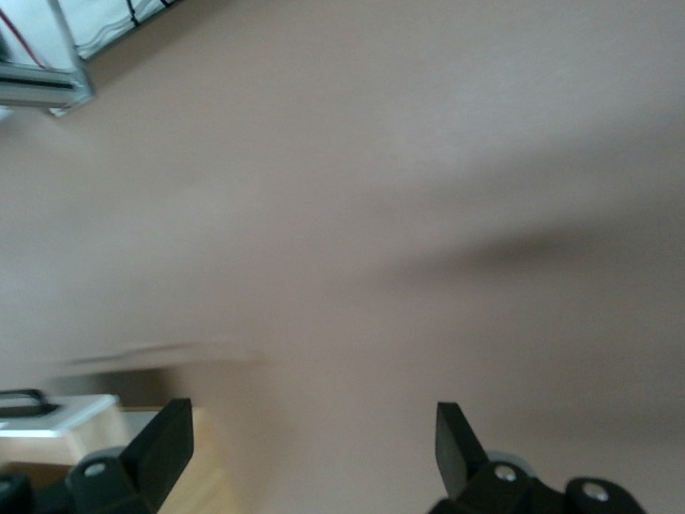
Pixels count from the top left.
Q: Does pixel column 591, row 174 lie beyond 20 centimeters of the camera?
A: Yep.
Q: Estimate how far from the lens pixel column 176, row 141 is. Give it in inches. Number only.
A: 21.0
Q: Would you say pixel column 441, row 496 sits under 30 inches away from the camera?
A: Yep.
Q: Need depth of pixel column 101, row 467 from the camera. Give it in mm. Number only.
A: 107
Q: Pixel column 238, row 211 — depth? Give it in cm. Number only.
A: 52.7
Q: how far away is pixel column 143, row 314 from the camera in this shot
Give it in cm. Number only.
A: 64.8
